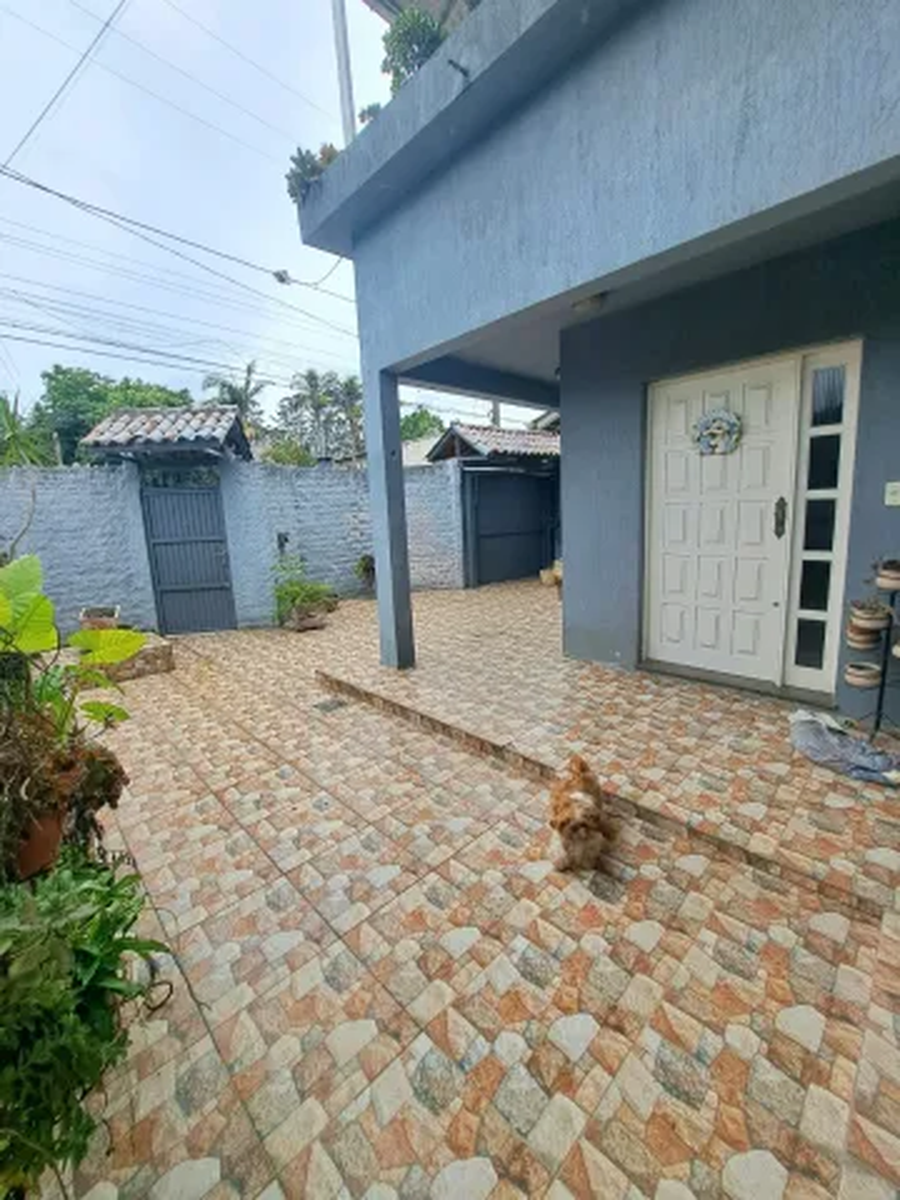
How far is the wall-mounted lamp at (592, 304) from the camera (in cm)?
343.5
